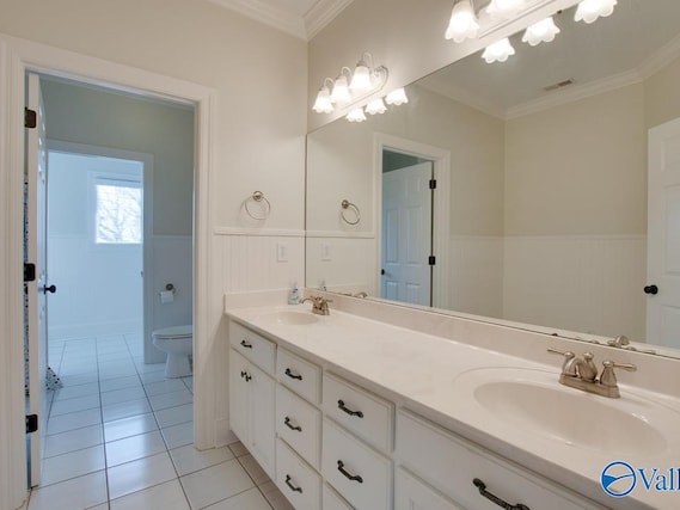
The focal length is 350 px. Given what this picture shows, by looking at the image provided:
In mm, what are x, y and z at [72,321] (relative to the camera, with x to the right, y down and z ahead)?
(-3140, 787, 4244)

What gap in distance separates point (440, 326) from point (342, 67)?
157cm

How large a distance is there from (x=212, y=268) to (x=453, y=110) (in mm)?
1486

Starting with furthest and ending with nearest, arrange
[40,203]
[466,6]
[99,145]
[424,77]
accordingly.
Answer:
[99,145]
[40,203]
[424,77]
[466,6]

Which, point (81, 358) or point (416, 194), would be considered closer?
point (416, 194)

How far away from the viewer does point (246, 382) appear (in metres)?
1.76

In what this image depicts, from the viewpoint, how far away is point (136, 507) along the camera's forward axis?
1556 millimetres

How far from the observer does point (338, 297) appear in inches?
82.2

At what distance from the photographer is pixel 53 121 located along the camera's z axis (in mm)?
2997

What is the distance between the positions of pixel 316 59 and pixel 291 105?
34 centimetres

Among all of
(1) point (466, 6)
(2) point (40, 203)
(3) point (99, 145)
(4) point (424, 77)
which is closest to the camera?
(1) point (466, 6)

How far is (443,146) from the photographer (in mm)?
1544

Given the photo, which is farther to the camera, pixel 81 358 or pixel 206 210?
pixel 81 358

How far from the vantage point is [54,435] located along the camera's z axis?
7.04ft

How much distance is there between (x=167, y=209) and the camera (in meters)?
3.49

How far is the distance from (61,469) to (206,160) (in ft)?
5.71

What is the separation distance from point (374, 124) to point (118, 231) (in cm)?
406

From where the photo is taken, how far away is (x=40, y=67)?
5.24ft

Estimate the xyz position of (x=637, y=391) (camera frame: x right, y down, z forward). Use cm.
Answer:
(79, 36, 89)

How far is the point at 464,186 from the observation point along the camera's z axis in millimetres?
1466

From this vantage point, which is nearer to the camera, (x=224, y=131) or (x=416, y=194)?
(x=416, y=194)

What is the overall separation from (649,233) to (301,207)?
1.79 metres

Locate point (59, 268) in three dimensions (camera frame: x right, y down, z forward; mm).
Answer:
(-3228, 151, 4166)
